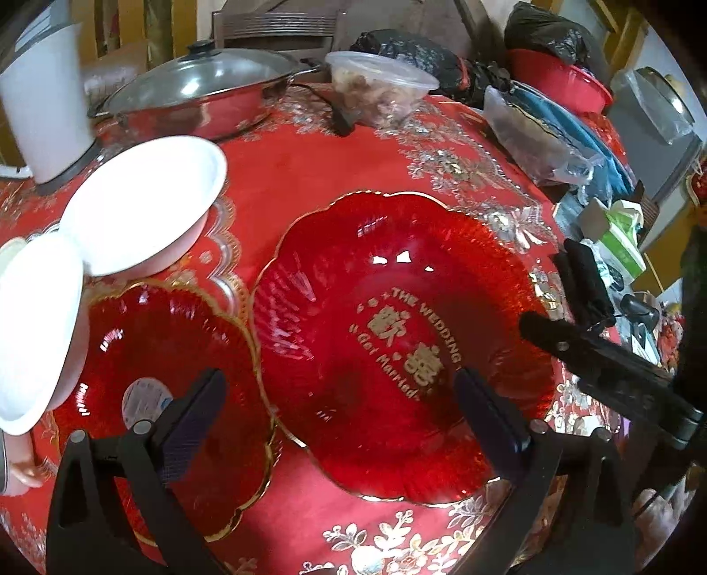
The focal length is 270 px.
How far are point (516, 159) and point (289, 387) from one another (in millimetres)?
510

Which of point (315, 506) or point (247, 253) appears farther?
point (247, 253)

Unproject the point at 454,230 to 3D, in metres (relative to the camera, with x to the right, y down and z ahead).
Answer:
(0.090, -0.047, 0.200)

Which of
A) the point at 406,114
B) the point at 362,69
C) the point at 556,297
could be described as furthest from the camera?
the point at 406,114

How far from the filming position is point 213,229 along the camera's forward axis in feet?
0.683

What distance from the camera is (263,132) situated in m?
0.296

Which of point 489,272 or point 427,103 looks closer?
point 489,272

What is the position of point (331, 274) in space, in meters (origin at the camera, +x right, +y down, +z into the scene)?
(-0.006, -0.010, 0.190)

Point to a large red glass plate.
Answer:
(389, 336)

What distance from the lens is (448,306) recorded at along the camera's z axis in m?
0.205

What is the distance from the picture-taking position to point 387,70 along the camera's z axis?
29.0cm

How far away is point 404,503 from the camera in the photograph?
0.426 ft

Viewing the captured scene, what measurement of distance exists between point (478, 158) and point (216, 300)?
42.2 cm

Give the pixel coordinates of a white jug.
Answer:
(44, 102)

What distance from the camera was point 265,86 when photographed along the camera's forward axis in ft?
0.756

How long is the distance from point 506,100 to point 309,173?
445 millimetres

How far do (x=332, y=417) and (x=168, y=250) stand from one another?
0.487 feet

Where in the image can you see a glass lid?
[199, 89]

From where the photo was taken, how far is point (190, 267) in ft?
0.616

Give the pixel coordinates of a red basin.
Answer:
(561, 84)

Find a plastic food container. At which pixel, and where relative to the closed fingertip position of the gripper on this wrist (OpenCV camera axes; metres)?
(380, 84), offset (0.053, -0.300, 0.147)

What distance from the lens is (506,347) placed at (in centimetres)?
17.8
